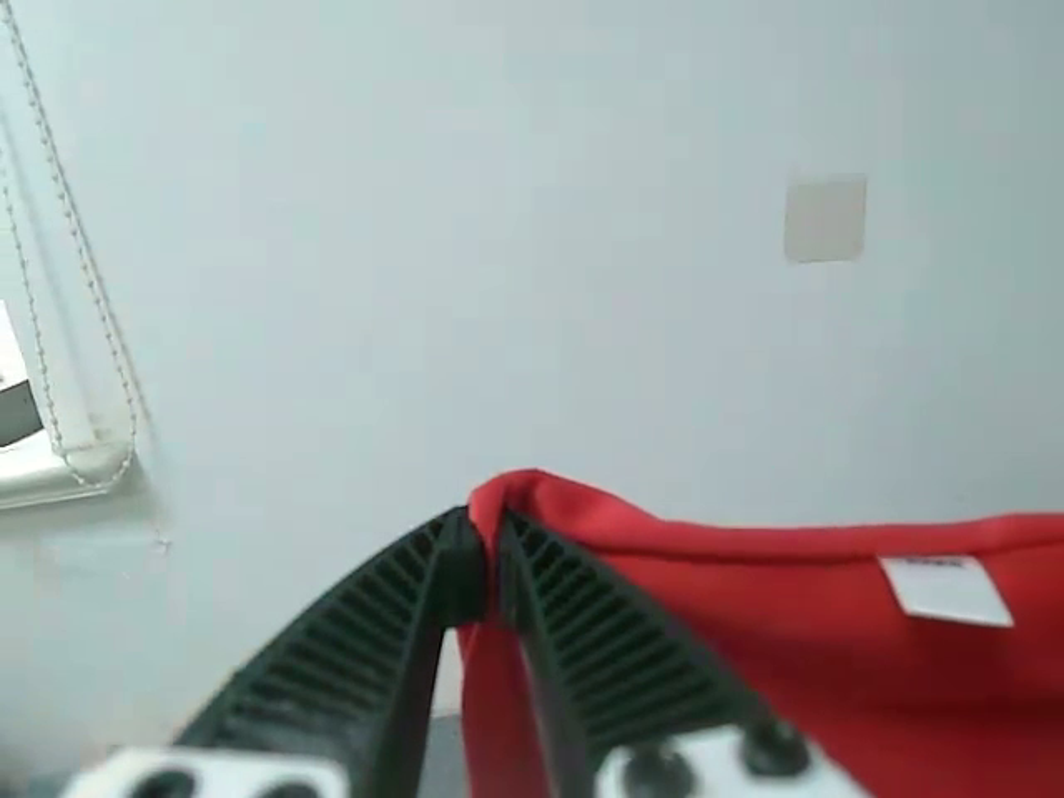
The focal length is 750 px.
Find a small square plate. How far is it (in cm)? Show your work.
Pixel: (828, 220)
Edge pixels: (825, 178), (825, 261)
Span in pixels = 261 - 178 = 83 px
Physical span: about 6.0 cm
Depth = focal length * physical span / span in pixels = 750 * 6.0 / 83 = 54.2 cm
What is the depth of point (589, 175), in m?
0.557
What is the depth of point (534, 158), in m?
0.556
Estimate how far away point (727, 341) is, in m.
0.581
